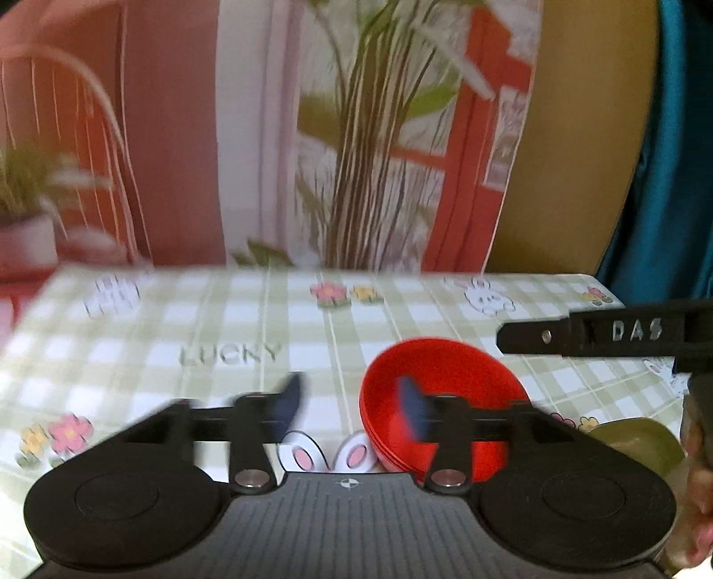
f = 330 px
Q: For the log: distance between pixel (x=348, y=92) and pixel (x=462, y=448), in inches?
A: ~14.3 in
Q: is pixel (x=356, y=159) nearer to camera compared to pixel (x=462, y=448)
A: No
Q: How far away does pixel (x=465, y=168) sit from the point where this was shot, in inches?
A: ~15.8 in
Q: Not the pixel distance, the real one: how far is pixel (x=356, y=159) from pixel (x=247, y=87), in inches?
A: ~6.2 in
